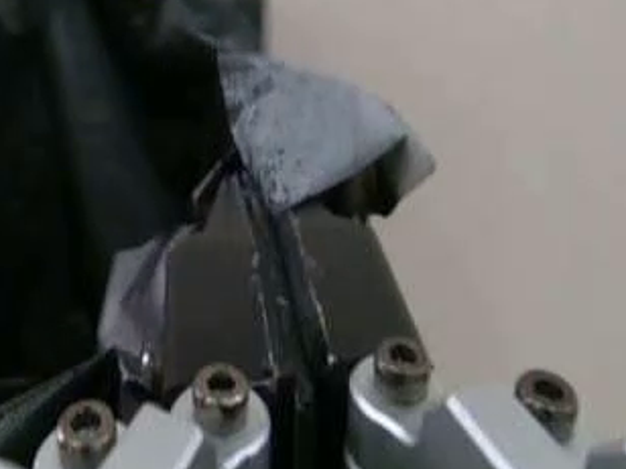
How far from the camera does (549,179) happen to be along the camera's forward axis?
0.42 meters

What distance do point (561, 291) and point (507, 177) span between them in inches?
2.30

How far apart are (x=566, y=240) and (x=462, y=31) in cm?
10.9

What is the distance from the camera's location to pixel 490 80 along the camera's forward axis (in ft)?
1.36

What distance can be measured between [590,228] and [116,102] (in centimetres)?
28.0

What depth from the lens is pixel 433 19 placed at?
0.41m

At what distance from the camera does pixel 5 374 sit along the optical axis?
0.39 meters

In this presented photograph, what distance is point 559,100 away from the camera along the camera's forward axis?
41.3cm

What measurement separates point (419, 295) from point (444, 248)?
0.03 meters

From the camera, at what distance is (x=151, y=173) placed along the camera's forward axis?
0.38 metres

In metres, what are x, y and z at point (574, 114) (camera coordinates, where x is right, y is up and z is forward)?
(0.147, 0.052, 0.413)

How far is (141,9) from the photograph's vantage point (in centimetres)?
37.4

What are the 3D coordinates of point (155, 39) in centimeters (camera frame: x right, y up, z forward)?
(-9.0, 8.5, 36.9)

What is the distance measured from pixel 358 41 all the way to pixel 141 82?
0.14 metres

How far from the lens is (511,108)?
41.4 centimetres

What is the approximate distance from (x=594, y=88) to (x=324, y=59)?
0.15m

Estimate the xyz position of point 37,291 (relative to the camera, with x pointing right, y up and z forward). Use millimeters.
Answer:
(-169, -27, 385)

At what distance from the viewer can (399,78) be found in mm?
416
